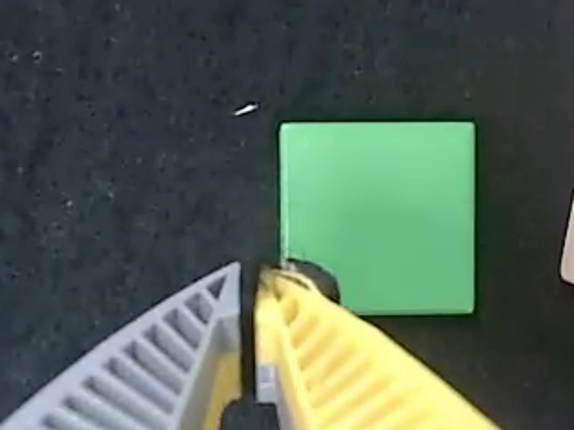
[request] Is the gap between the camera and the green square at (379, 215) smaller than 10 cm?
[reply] No.
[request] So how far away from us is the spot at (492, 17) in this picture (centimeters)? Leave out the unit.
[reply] 15.6
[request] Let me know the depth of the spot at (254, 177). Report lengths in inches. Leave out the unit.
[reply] 6.2
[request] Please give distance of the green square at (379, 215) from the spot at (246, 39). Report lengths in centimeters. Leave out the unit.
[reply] 4.2
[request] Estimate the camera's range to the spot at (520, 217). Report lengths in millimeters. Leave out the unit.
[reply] 159
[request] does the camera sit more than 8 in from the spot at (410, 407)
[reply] No.
